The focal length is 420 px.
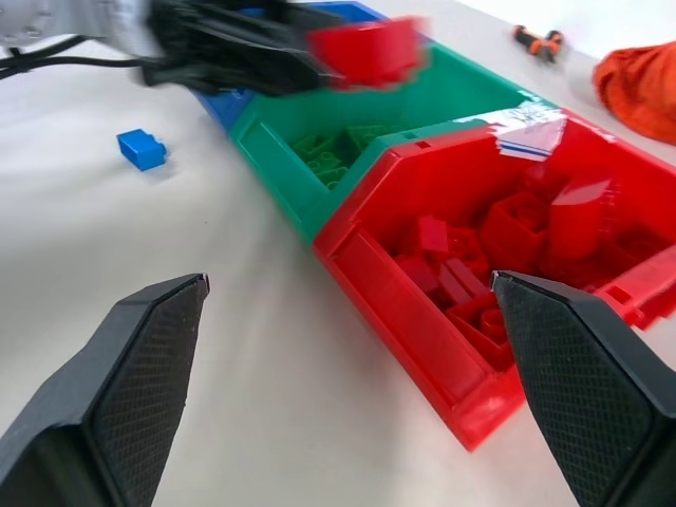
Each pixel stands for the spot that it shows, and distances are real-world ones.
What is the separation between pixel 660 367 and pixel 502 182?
0.705ft

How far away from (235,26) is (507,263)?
0.618ft

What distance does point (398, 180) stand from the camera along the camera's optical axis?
0.211 meters

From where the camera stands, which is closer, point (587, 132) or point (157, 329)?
point (157, 329)

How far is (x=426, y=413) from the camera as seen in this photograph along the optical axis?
7.50 inches

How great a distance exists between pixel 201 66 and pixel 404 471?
197 millimetres

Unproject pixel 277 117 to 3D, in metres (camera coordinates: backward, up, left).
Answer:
(-0.293, 0.095, 0.038)

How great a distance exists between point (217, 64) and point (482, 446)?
0.672 ft

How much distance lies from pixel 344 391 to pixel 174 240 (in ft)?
0.461

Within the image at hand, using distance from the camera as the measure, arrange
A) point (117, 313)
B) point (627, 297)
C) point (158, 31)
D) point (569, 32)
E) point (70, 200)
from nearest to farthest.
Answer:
point (117, 313)
point (627, 297)
point (158, 31)
point (70, 200)
point (569, 32)

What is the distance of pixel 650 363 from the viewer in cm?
6.2

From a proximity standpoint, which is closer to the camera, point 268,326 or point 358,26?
point 358,26

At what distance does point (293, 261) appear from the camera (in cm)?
25.2

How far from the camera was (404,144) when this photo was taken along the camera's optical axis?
8.34 inches

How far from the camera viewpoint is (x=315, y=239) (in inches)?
8.80

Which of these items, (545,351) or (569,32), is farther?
(569,32)

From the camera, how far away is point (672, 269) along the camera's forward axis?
6.66 inches

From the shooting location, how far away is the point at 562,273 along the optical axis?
9.13 inches

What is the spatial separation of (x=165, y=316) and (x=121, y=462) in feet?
0.083

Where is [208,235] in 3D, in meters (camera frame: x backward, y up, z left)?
(-0.263, 0.012, 0.078)

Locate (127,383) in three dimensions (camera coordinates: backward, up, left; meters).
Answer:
(-0.062, -0.020, 0.031)

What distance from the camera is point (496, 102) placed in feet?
0.971

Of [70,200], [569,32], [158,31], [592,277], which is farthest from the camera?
[569,32]
